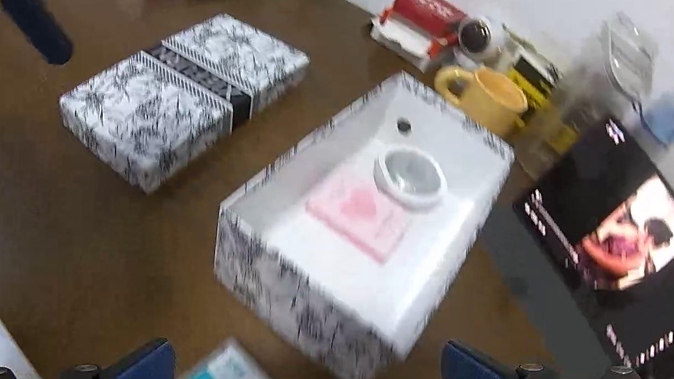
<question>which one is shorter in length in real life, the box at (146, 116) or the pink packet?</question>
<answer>the pink packet</answer>
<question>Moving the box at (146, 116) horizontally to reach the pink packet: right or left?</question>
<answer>right</answer>
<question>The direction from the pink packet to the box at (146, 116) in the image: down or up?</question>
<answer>up</answer>
